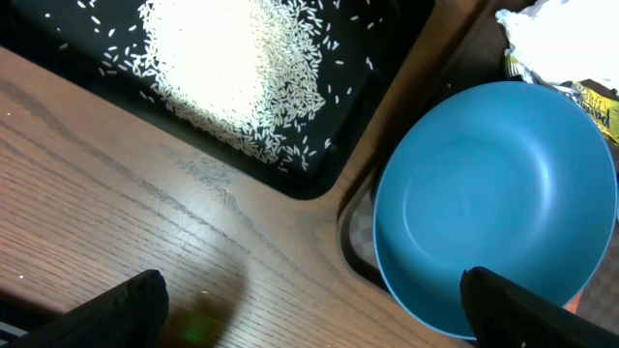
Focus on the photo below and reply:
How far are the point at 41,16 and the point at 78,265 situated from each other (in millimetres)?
188

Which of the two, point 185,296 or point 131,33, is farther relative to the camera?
point 185,296

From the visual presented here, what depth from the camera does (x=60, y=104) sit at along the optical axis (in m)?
0.234

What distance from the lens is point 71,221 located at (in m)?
0.247

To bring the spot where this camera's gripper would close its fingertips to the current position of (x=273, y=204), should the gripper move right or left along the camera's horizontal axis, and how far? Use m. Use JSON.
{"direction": "left", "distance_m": 0.031}

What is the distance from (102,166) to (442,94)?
0.283 m

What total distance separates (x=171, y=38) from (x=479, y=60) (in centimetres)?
25.0

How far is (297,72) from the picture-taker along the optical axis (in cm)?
24.9

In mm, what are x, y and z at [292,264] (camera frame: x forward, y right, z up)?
(274, -17, -78)

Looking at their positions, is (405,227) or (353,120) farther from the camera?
(405,227)

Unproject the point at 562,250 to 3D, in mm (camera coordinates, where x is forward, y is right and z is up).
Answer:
(272, 220, -67)

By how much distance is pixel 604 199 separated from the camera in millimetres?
251

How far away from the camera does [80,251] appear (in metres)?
0.251

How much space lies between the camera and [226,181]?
25.7cm

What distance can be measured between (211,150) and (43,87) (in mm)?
131

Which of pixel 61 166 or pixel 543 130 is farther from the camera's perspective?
pixel 543 130

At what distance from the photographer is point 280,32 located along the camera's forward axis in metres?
0.244

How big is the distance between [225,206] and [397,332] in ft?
0.653

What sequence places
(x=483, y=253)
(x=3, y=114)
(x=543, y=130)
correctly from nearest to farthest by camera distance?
(x=3, y=114)
(x=543, y=130)
(x=483, y=253)

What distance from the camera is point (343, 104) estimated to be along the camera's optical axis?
25.7 centimetres

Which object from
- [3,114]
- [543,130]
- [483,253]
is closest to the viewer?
[3,114]

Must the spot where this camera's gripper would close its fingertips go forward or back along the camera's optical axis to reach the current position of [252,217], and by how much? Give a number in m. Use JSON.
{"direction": "forward", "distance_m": 0.168}

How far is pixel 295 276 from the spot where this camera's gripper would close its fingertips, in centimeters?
19.0

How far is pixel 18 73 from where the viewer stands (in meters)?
0.228

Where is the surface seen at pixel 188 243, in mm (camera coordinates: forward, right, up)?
(261, -103, -57)

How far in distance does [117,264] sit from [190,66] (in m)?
0.171

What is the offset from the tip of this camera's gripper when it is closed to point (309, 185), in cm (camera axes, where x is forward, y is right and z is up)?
(16.2, -0.1, 2.5)
